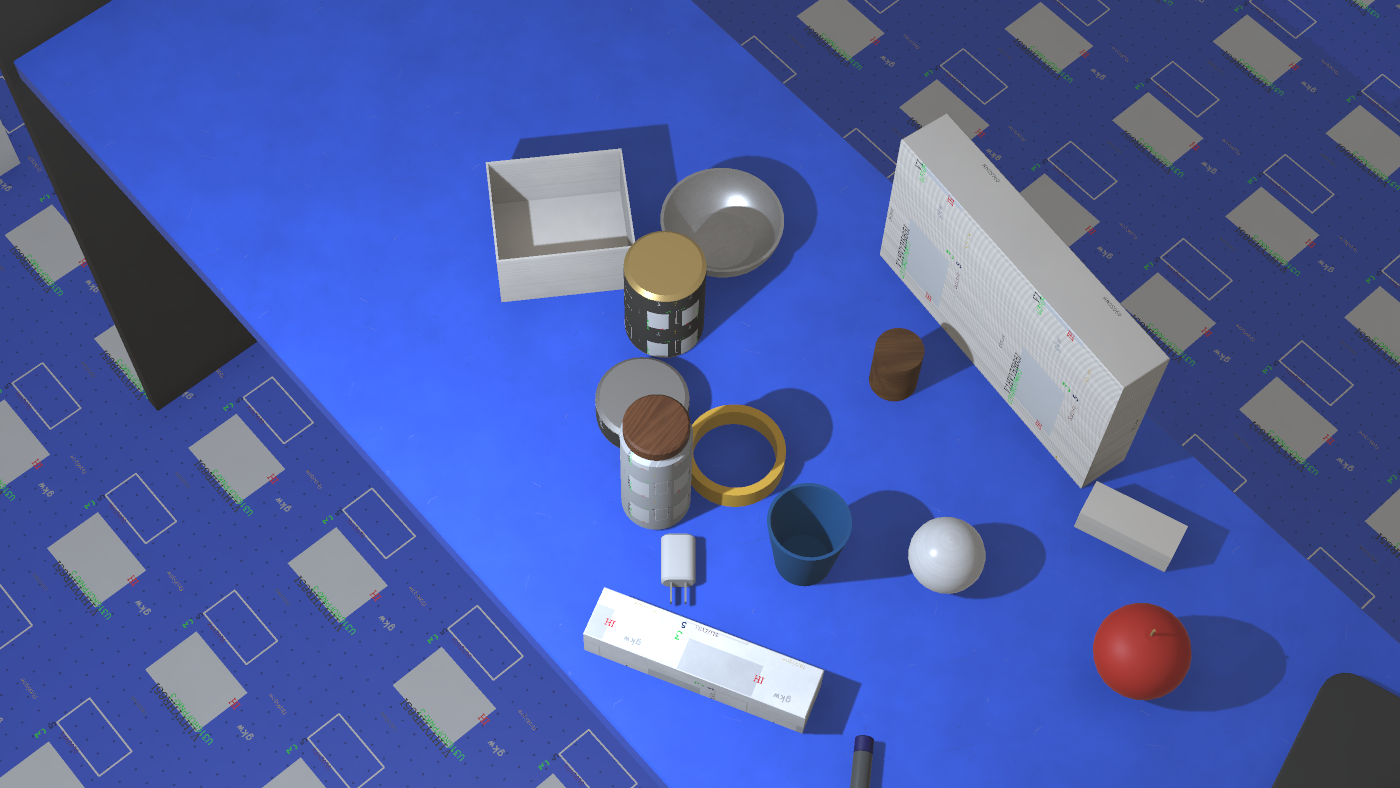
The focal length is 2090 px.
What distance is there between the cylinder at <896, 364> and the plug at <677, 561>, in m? 0.27 meters
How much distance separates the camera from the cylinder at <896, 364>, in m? 1.88 meters
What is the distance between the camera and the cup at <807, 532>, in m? 1.85 meters
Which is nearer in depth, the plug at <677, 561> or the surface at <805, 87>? the plug at <677, 561>
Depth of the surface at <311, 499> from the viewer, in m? 2.68 meters
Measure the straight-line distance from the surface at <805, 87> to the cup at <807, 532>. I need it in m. 1.28 meters
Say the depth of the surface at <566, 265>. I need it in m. 1.92 meters
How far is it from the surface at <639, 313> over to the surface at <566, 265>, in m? 0.09 meters
